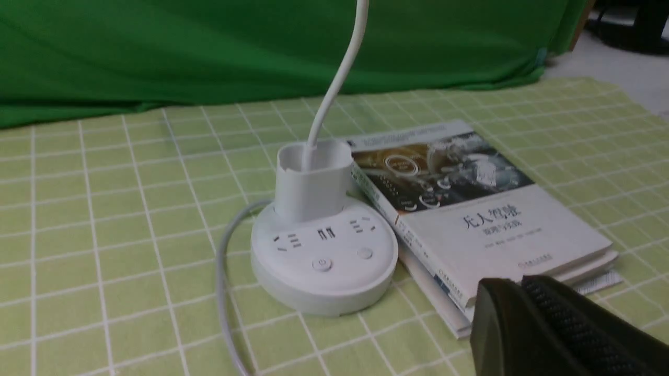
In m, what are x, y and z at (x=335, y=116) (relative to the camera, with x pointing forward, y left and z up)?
(0.641, 0.001, 0.105)

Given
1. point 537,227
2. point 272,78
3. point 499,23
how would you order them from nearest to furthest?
point 537,227 < point 272,78 < point 499,23

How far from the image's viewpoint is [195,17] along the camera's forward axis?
55.1 centimetres

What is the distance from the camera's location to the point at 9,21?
0.477 metres

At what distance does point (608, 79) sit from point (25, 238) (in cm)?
96.7

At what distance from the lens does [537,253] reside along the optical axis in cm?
43.1

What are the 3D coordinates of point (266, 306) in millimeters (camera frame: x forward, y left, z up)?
(387, 57, -93)

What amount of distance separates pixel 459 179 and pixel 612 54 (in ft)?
2.462

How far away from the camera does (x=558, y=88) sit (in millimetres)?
833

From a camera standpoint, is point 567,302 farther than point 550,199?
No

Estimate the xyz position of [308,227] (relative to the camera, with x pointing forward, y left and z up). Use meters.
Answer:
(0.423, 0.025, -0.030)

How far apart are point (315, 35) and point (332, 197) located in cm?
29.2

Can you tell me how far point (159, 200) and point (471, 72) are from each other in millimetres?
544

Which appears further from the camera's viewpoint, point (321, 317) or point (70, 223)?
point (70, 223)

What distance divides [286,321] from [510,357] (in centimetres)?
30.8

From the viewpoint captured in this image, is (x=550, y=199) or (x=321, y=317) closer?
(x=321, y=317)

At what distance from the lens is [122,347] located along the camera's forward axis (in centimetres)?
34.3

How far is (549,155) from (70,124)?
0.601 metres

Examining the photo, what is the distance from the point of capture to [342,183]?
0.420 meters

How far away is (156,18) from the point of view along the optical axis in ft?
1.750

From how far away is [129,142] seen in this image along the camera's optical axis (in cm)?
53.0

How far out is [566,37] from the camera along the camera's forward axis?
2.858 feet

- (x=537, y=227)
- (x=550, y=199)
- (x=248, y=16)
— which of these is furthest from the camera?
(x=248, y=16)
